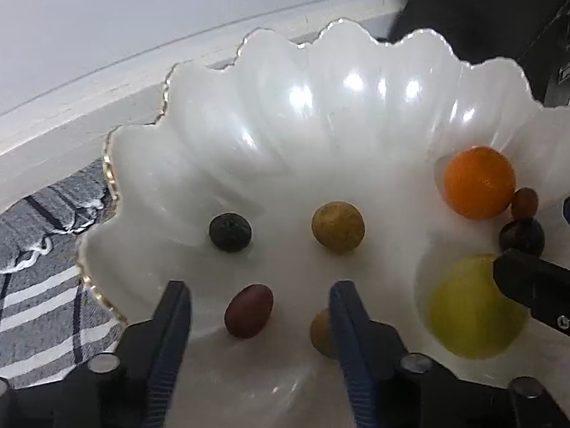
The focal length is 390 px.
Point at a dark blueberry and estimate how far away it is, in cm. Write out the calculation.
Pixel: (230, 231)
Endpoints: (208, 232), (252, 232)
Apparent size = 252 - 208 = 44 px
Physical size ≈ 2.3 cm
Depth = focal length · physical size / apparent size = 390 · 2.3 / 44 = 20.4 cm
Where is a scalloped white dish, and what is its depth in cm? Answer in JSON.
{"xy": [328, 91], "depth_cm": 25.2}
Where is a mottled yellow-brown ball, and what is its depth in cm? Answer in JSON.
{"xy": [338, 227], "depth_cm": 19.1}
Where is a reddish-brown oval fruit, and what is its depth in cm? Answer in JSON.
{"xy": [249, 312], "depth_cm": 16.4}
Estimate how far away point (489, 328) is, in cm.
13.7
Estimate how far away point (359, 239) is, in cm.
19.5
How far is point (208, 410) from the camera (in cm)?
11.5
